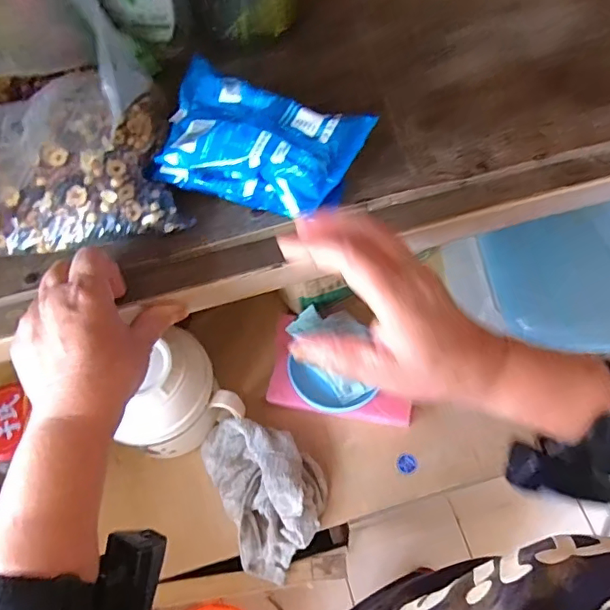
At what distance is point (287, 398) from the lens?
0.635 meters

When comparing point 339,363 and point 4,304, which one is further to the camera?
point 4,304

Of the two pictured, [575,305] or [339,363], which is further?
[575,305]

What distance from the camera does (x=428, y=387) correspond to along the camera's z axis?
0.304 meters

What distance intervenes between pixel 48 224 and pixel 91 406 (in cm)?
17.2

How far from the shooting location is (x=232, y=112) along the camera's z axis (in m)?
0.397

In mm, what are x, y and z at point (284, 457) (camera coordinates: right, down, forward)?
(-23, 174, 578)

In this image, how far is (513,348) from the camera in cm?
32.3

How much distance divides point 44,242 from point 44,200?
32mm

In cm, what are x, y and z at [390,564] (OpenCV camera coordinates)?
(19.8, 60.3, 117.5)

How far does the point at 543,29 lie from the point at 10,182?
0.504m

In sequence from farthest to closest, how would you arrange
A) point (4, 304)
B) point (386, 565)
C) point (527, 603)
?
point (386, 565) → point (4, 304) → point (527, 603)

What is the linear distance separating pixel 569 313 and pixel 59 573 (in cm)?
50.5

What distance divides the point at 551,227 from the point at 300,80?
0.299 metres

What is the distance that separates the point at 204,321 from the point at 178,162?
0.970 ft

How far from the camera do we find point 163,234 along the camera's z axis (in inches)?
15.86

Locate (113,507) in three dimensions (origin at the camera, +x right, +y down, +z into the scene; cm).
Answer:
(-23.5, 24.8, 62.0)

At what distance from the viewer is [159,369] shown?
53.2cm

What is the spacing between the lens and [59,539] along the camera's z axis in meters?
0.269

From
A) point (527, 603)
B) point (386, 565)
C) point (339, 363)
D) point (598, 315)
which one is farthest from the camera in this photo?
point (386, 565)

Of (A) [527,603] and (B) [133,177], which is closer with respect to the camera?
(A) [527,603]

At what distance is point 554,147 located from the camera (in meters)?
0.425

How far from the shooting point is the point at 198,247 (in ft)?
1.296
